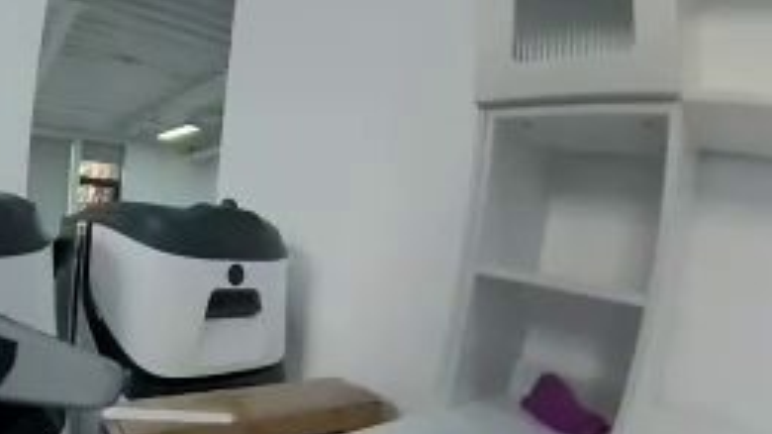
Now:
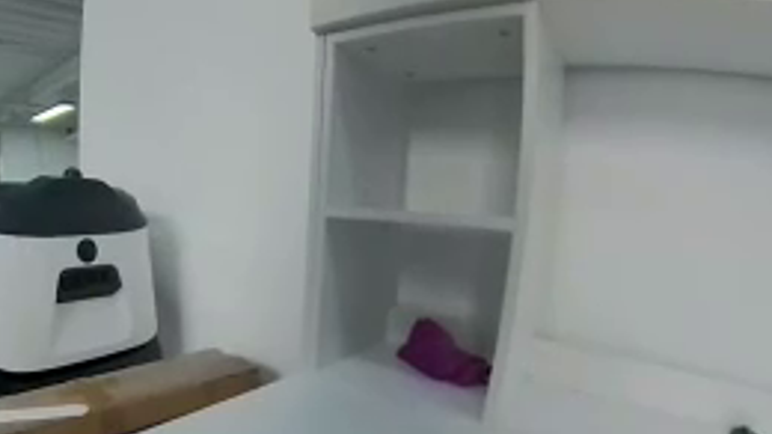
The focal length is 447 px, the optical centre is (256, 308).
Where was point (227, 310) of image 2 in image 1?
[353, 343]
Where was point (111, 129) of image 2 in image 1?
[252, 160]
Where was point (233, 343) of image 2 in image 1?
[358, 374]
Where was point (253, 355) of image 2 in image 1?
[377, 388]
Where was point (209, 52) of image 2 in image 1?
[358, 100]
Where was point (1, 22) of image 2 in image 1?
[140, 45]
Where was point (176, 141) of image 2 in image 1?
[319, 180]
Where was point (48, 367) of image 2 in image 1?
[191, 375]
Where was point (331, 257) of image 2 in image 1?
[474, 310]
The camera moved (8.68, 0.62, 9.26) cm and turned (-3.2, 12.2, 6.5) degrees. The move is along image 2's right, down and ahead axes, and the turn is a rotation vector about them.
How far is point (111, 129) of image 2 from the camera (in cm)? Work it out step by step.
Same point in image 1: (252, 160)
Lens distortion: too large to triangulate
Depth by eye ≈ 149.1 cm
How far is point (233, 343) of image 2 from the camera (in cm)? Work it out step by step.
Same point in image 1: (358, 374)
Lens distortion: small
With the camera's turn undone = (358, 374) rotated by (3.2, -12.2, -6.5) degrees = (266, 341)
Parallax in x = 266 − 233 = 33 px
Pixels from centre = 266 − 256 = 10 px
Depth = (focal length × move right − pixels from centre × move ahead) / parallax = (447 × 8.68 − 10 × 9.26) / 33 = (3879.96 − 92.6) / 33 = 3787.36 / 33 = 114.8 cm
